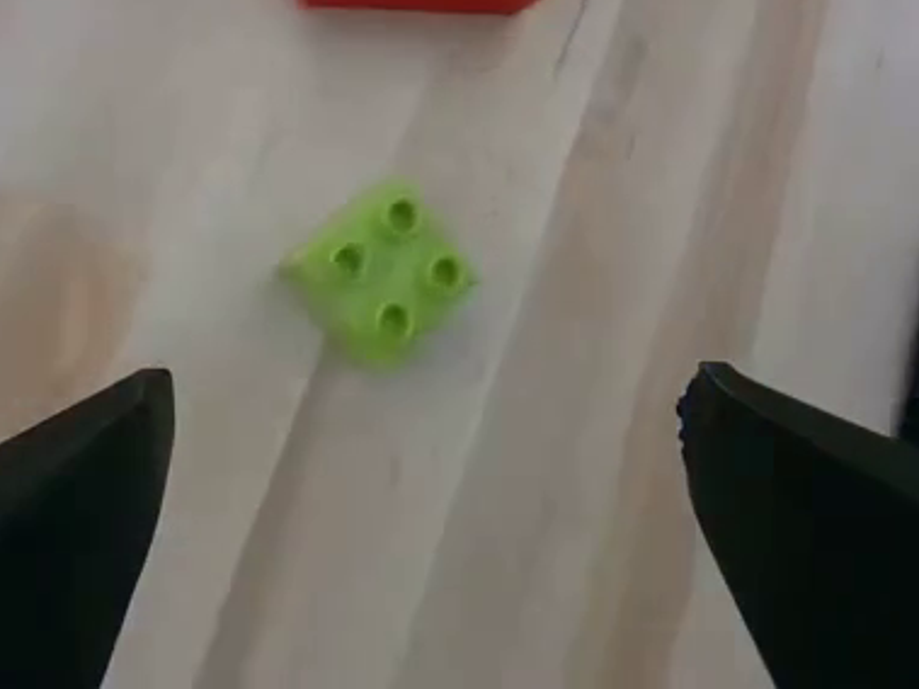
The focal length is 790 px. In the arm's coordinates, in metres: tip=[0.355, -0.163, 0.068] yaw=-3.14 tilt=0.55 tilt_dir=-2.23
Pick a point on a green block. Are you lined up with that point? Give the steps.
Green block: at (381, 275)
Where the gripper would land: (279, 364)
Error right in the image ≈ 0.017 m
Error up in the image ≈ 0.020 m
Image right, in the arm's axes = (cos(yaw), sin(yaw)) = (cos(-3.14), sin(-3.14)) = (-1.000, -0.002)
Image up, in the arm's axes = (-sin(yaw), cos(yaw)) = (0.002, -1.000)
Move = error right × image right + error up × image up = 0.017 × (-1.000, -0.002) + 0.020 × (0.002, -1.000) = (-0.017, -0.020) m
Goal = tip + move = (0.355, -0.163) + (-0.017, -0.020) = (0.338, -0.183) m
Length of the move = √((-0.017)² + (-0.020)²) = 0.026 m
Lined up (within 0.02 m)? 0.026 ≥ 0.02, so no
